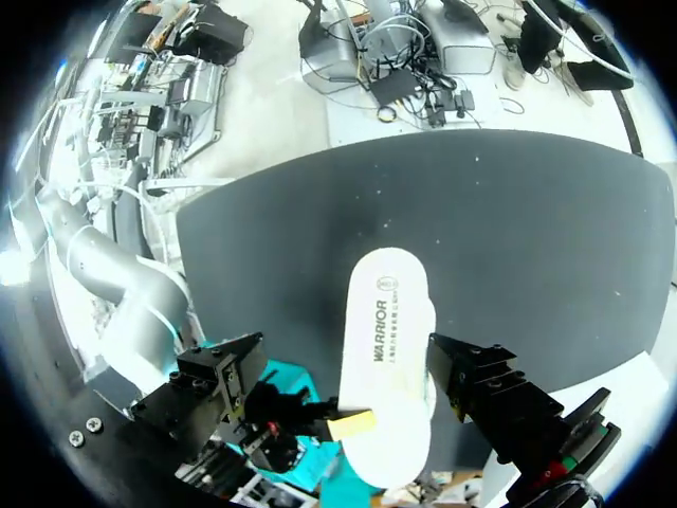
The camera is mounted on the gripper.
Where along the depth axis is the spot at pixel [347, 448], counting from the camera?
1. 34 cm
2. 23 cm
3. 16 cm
3
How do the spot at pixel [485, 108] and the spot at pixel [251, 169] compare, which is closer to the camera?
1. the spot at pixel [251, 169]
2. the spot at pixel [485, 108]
2
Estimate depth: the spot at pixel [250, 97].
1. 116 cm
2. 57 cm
1
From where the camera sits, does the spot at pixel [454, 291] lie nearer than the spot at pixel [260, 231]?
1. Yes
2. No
1
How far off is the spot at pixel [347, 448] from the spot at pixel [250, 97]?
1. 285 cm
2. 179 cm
2
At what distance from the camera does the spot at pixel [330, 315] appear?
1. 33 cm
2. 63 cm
1
